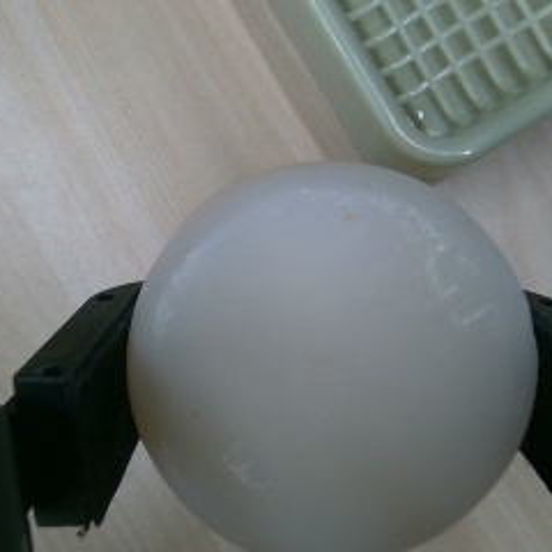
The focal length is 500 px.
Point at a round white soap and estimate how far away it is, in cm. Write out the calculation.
Pixel: (332, 366)
Edge pixels: (129, 357), (534, 357)
Size in the image = 534 - 129 = 405 px
Actual size ≈ 6.3 cm
Depth = focal length · actual size / size in the image = 500 · 6.3 / 405 = 7.8 cm
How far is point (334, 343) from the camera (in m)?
0.070
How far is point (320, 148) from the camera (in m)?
0.170
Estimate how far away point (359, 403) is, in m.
0.071
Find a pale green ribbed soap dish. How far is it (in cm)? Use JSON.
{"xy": [442, 74], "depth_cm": 15.0}
